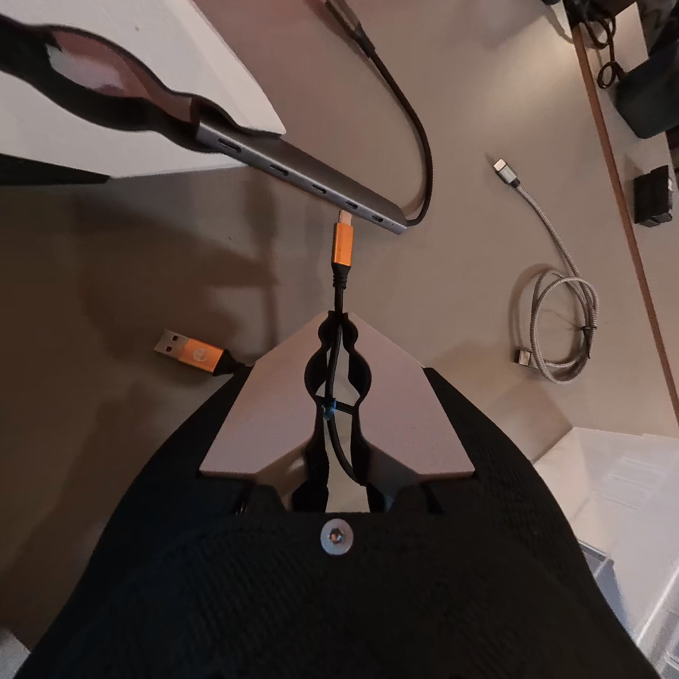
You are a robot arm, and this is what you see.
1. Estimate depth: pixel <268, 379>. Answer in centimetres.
About 9.1 centimetres.
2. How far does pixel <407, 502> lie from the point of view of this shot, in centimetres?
Close to 5.8 centimetres.
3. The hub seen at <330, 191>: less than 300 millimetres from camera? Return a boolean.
true
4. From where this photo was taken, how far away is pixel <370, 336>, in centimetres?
Estimated at 11.3 centimetres.
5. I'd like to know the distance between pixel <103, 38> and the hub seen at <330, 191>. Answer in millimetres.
Roughly 86 millimetres.
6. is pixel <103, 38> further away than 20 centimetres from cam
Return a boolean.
false
